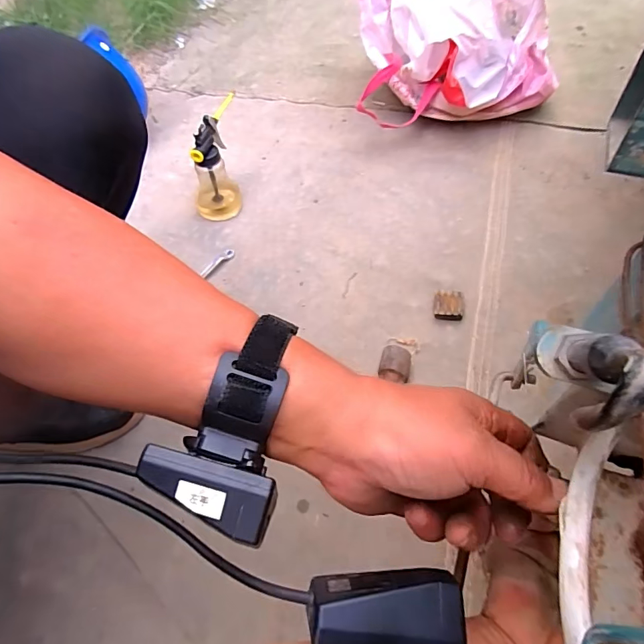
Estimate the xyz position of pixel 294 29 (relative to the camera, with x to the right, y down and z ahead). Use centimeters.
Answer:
(-7.3, -77.5, 109.9)

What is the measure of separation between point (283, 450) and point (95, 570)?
0.39 metres

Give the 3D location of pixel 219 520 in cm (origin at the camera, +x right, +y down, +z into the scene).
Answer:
(-4.9, 9.3, 21.7)

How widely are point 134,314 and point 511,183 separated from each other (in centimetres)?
71.4

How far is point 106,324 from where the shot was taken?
0.681ft

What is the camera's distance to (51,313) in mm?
201

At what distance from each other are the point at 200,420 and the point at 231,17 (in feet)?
4.29

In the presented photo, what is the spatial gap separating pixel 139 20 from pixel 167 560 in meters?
1.21

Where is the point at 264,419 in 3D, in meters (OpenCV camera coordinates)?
(-0.028, 0.047, 0.219)

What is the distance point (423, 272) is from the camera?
2.151ft

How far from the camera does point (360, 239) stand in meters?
0.70

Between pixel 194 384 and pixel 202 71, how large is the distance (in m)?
1.03

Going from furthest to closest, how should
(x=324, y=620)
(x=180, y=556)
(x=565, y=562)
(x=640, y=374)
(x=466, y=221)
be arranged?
1. (x=466, y=221)
2. (x=180, y=556)
3. (x=324, y=620)
4. (x=565, y=562)
5. (x=640, y=374)

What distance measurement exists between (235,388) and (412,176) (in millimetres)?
658

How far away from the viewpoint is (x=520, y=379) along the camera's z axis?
33.0 cm

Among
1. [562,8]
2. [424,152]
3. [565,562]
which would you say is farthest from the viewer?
[562,8]

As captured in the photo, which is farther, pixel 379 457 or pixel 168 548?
pixel 168 548

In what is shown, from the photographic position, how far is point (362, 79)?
0.91 meters

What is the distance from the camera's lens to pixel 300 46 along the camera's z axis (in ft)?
3.44

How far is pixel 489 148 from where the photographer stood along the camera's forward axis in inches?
31.06

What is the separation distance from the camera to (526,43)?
2.331ft

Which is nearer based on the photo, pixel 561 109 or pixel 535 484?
pixel 535 484

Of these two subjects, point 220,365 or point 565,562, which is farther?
point 220,365
